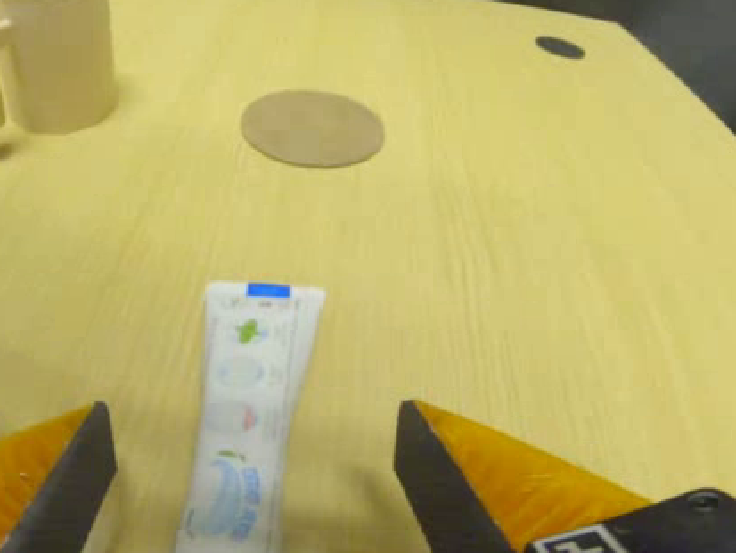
What's the depth to the white toothpaste tube at 246,430? I need it in centimeters. Leave out the unit.
=> 18.8
Say the depth of the beige cup at 50,47. I need it in centimeters. Leave out the unit.
=> 27.5
Estimate the camera's range to the table at 638,270. I need it in centimeters. Leave out the unit.
=> 29.7
How far does the camera sit from the round brown coaster at 312,129? I need it in centimeters. Leave out the unit.
=> 35.8
So is the spot at 182,443 further from the camera than 10 centimetres, would you say?
=> yes
Which one is more distant from the lens: the spot at 116,277 or the spot at 225,452?
=> spot at 116,277
Checking: how far is the spot at 610,123 from my camera right now? I need it in centimeters. Leave out the unit.
=> 41.8
Could you estimate how far the spot at 662,354 is from the camera? I need it in centimeters. Leave out the unit.
=> 25.5
